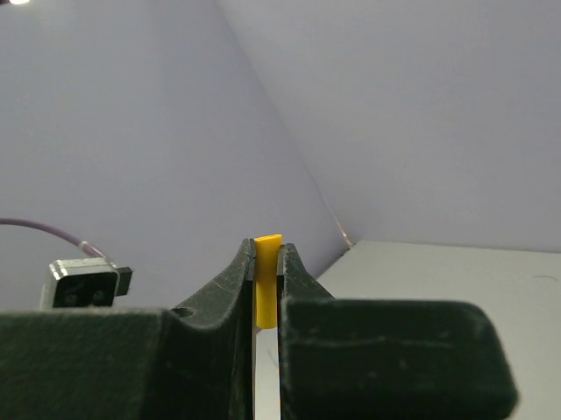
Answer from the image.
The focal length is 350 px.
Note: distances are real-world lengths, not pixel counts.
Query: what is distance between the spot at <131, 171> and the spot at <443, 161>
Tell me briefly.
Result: roughly 0.655 m
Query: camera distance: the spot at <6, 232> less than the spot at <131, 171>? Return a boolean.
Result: true
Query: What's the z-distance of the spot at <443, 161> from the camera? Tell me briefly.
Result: It's about 0.671 m away.
